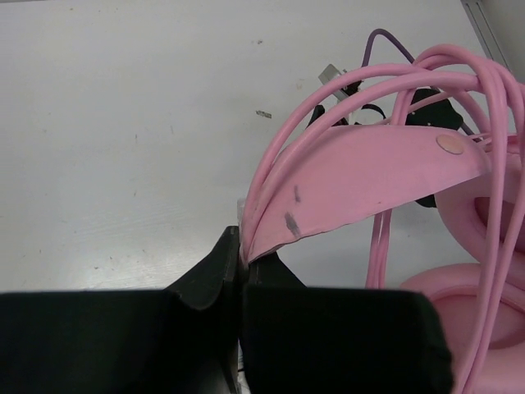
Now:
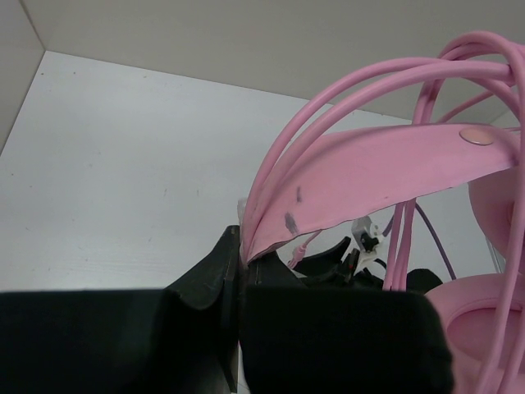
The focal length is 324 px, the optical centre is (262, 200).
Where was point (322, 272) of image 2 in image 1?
hidden
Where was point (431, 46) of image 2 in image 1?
out of view
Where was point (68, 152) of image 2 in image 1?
[15, 122]
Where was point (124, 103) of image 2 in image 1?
[58, 48]
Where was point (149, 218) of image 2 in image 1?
[127, 172]
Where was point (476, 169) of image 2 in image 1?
moved
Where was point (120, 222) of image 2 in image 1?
[98, 184]
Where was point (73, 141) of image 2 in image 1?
[16, 109]
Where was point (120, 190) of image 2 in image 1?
[86, 149]
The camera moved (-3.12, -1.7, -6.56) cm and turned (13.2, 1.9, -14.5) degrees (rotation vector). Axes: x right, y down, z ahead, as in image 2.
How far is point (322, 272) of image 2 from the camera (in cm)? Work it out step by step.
In image 1: hidden, so can't triangulate
Depth: about 54.8 cm
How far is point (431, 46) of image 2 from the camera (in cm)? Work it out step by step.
In image 1: out of view, so can't triangulate
Depth: about 71.0 cm
